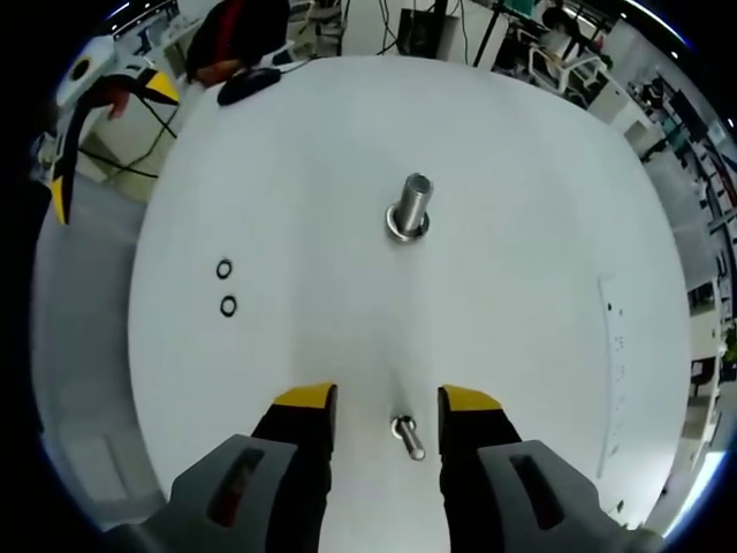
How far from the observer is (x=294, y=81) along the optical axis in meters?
0.271

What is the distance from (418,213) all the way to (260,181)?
6.57 inches

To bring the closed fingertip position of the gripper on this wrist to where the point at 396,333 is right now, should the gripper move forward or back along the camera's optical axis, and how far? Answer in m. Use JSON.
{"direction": "forward", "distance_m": 0.062}

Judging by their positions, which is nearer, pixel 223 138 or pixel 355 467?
pixel 355 467

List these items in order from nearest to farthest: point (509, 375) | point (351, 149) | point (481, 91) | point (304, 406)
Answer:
point (304, 406) → point (509, 375) → point (351, 149) → point (481, 91)

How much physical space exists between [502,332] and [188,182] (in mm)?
382

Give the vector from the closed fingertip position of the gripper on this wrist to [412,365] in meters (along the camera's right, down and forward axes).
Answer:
(0.024, 0.003, 0.057)

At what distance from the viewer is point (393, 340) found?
0.611 ft

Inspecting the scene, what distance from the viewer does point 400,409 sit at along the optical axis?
0.566 feet

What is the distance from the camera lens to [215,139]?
0.767ft

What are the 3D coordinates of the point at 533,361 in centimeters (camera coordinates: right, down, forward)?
(14.6, 7.4, 18.7)

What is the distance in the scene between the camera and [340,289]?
194 millimetres

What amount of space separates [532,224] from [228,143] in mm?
377

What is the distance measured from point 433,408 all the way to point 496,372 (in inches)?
2.49

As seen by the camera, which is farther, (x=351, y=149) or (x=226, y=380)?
(x=351, y=149)

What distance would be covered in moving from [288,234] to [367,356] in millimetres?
124

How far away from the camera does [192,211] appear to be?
20.5 cm

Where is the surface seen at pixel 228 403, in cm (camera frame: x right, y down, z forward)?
(-12.8, 10.4, 16.3)

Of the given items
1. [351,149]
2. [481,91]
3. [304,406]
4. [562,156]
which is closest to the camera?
[304,406]

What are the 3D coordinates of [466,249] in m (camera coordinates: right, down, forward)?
(0.081, -0.030, 0.210)

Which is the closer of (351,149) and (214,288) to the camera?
(214,288)

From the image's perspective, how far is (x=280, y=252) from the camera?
0.199 meters

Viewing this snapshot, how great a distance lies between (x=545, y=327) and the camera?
19.5 cm

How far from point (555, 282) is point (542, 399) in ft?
0.394

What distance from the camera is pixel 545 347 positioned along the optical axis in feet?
0.625

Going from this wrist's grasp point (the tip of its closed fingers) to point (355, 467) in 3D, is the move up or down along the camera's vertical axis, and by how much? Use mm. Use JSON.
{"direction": "down", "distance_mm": 89}

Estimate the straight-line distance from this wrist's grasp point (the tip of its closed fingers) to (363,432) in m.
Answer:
0.071
